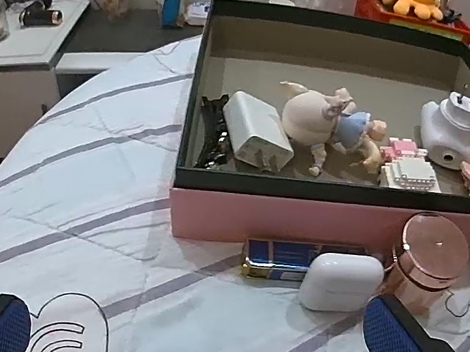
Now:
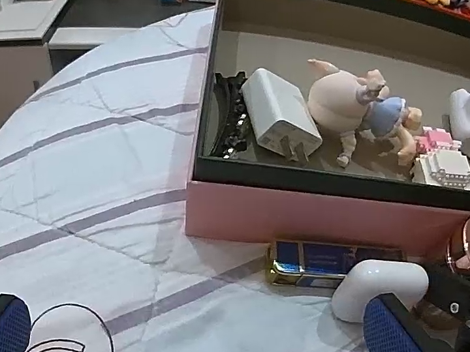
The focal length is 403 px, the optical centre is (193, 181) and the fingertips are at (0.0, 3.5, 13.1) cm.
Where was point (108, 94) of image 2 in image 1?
[107, 116]
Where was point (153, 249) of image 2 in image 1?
[144, 248]
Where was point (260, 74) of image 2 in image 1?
[238, 96]
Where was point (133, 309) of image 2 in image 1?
[125, 297]
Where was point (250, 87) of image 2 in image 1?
[229, 108]
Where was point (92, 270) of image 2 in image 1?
[91, 266]
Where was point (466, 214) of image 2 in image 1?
[417, 212]
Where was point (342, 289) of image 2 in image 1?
[306, 281]
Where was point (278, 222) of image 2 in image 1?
[250, 223]
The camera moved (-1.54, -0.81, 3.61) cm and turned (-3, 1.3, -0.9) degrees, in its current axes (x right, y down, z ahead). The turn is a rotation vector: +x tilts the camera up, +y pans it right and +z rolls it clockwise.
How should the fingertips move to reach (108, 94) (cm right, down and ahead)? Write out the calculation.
Same point in image 1: (107, 116)
Lens distortion: small
Corrected for the turn = (107, 116) rotated by (3, -1.3, 0.9) degrees = (98, 92)
Disparity in x = 98 − 108 = -10 px
Pixels from centre = 98 − 193 = -95 px
Depth = (focal length × move right − pixels from centre × move ahead) / disparity = (403 × (-1.54) − (-95) × 3.61) / (-10) = (-620.62 − (-342.95)) / (-10) = -277.67 / (-10) = 27.8 cm
Right of the camera ≈ -6.0 cm
Down from the camera ≈ -6.2 cm
From the fingertips = (right, down, depth) − fingertips = (-6.0, -6.2, 27.8) − (0.0, 3.5, 13.1) = (-6.0, -9.7, 14.7) cm
Between the fingers? no
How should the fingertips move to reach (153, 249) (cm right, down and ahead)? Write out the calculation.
Same point in image 1: (144, 248)
Lens distortion: small
Corrected for the turn = (144, 248) rotated by (3, -1.3, 0.9) degrees = (134, 226)
Disparity in y = 226 − 249 = -23 px
Pixels from centre = 226 − 181 = 45 px
Depth = (focal length × move down − pixels from centre × move ahead) / disparity = (403 × (-0.81) − 45 × 3.61) / (-23) = (-326.43 − 162.45) / (-23) = -488.88 / (-23) = 21.3 cm
Right of the camera = (x − centre x) × depth / focal length = (153 − 193) × 21.3 / 403 = -2.1 cm
Down from the camera = (y − centre y) × depth / focal length = (249 − 181) × 21.3 / 403 = 3.6 cm
From the fingertips = (right, down, depth) − fingertips = (-2.1, 3.6, 21.3) − (0.0, 3.5, 13.1) = (-2.1, 0.1, 8.2) cm
Between the fingers? no
